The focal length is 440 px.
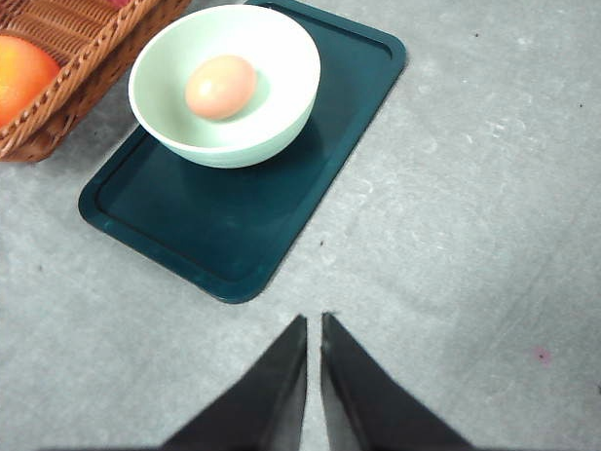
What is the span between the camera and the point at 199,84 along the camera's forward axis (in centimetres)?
33.4

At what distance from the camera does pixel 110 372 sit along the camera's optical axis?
29.2 cm

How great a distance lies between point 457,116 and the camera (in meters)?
0.353

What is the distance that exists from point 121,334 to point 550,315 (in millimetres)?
284

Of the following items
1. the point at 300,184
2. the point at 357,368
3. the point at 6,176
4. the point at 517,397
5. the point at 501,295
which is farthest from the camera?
the point at 6,176

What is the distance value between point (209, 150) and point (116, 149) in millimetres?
128

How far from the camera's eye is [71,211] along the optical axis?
13.56 inches

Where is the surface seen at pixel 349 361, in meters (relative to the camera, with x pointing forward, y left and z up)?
(0.094, -0.010, -0.029)

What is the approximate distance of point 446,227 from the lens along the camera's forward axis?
0.314 metres

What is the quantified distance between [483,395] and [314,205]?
0.166 metres

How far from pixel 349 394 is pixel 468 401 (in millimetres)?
221

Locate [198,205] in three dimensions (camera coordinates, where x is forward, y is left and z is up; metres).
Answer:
(0.335, 0.077, 0.015)

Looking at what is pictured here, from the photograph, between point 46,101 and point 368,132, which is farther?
point 368,132

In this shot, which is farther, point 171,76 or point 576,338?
point 171,76

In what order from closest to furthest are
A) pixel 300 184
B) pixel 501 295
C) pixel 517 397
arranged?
pixel 517 397, pixel 501 295, pixel 300 184

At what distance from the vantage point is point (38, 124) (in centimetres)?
30.7

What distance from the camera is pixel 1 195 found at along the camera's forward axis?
1.168 ft

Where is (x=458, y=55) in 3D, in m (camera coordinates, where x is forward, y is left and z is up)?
(0.379, -0.137, 0.148)

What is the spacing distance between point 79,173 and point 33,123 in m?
0.061

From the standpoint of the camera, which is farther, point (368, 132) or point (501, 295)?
point (368, 132)

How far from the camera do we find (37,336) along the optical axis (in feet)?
1.003

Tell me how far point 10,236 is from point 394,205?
0.952 ft

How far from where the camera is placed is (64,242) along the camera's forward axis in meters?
0.334
